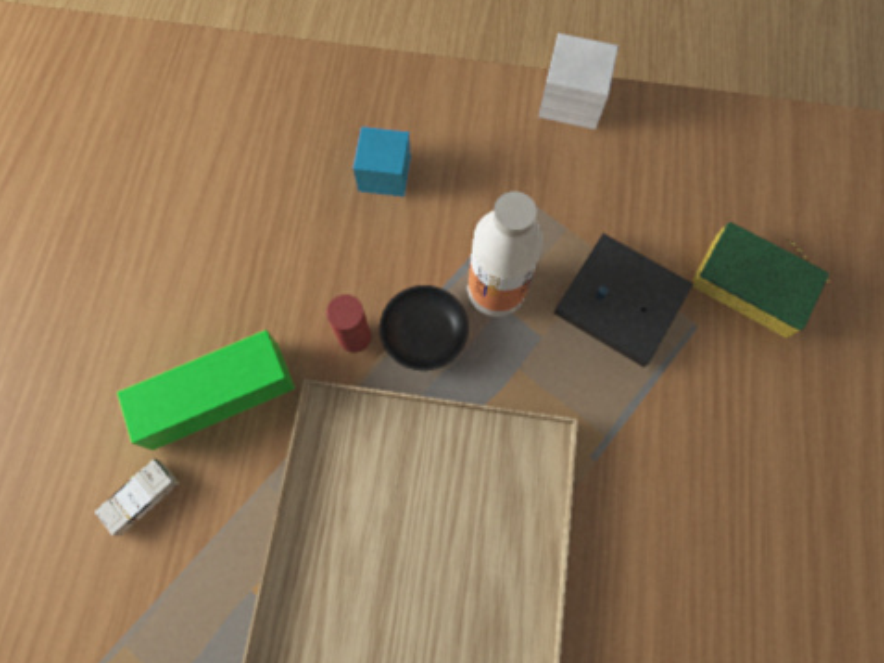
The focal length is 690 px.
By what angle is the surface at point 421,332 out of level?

about 0°

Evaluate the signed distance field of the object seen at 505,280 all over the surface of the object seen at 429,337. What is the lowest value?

about 13 mm

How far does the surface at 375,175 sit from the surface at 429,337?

about 159 mm

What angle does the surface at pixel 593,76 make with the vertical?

about 90°

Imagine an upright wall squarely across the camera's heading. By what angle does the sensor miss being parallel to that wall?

about 73°

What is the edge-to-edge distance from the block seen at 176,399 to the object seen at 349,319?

about 51 mm

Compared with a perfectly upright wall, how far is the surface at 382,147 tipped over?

about 90°

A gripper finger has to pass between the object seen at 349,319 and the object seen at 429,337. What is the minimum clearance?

about 8 mm

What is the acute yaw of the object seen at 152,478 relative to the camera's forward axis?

about 44°

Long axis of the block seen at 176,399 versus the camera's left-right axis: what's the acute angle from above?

about 24°

